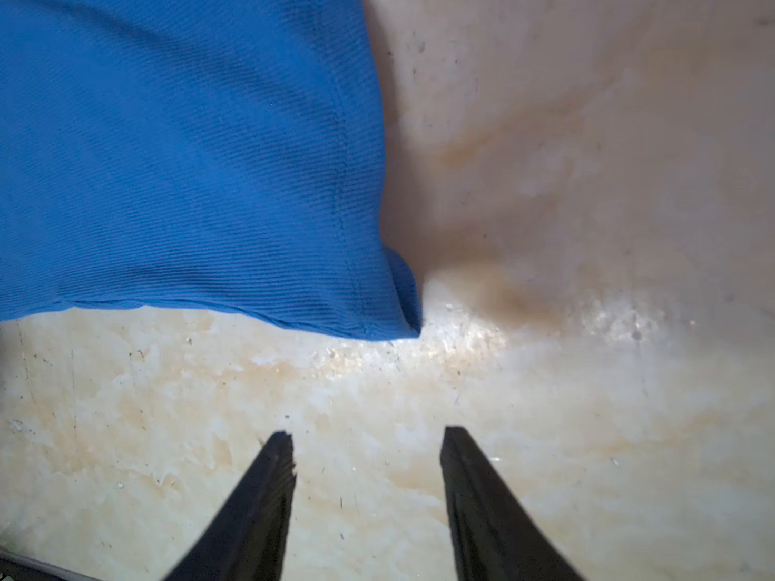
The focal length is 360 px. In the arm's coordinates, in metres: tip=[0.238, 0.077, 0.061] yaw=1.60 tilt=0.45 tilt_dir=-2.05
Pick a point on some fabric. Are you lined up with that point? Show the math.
Fabric: pixel (120, 140)
Going straight down, the gripper lands at: (411, 361)
Error right in the picture ≈ -0.128 m
Error up in the picture ≈ 0.080 m
Picture right, in the arm's axes = (cos(yaw), sin(yaw)) = (cos(1.60), sin(1.60)) = (-0.029, 1.000)
Picture up, in the arm's axes = (-sin(yaw), cos(yaw)) = (-1.000, -0.029)
Move = error right * picture right + error up * picture up = -0.128 * (-0.029, 1.000) + 0.080 * (-1.000, -0.029) = (-0.076, -0.130) m
Goal = tip + move = (0.238, 0.077) + (-0.076, -0.130) = (0.162, -0.053) m
Distance to move = sqrt((-0.076)^2 + (-0.130)^2) = 0.151 m
Lined up (within 0.02 m)? 0.151 >= 0.02, so no
